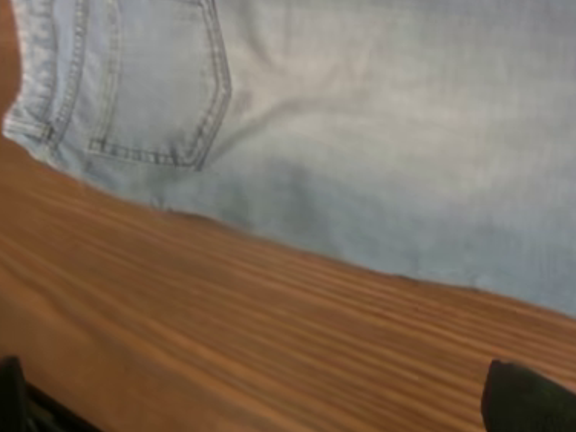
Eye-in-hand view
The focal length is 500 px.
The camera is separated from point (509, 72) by 247 mm.
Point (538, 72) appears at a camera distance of 241 mm.
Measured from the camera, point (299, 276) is 343 mm away.
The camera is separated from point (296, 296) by 346 mm.
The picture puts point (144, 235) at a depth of 416 mm.
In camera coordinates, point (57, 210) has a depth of 474 mm.
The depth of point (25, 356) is 530 mm.
